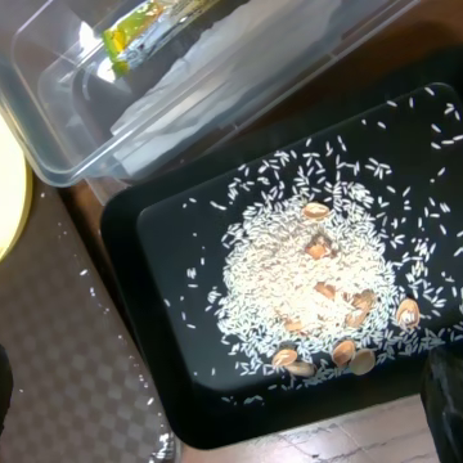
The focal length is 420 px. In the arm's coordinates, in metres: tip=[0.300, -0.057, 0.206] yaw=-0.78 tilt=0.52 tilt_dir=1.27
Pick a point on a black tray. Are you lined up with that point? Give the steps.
Black tray: at (462, 76)
Spot straight below the gripper: (288, 287)
Gap right in the picture ≈ 0.112 m
Gap up in the picture ≈ 0.139 m
Picture right, in the arm's axes = (cos(yaw), sin(yaw)) = (cos(-0.78), sin(-0.78)) = (0.711, -0.703)
Picture up, in the arm's axes = (-sin(yaw), cos(yaw)) = (0.703, 0.711)
Move = gap right · picture right + gap up · picture up = 0.112 · (0.711, -0.703) + 0.139 · (0.703, 0.711) = (0.177, 0.020) m
New position = tip + move = (0.300, -0.057) + (0.177, 0.020) = (0.477, -0.037) m
Length of the move = √(0.177² + 0.020²) = 0.178 m
Lined up (within 0.02 m)? 0.178 ≥ 0.02, so no
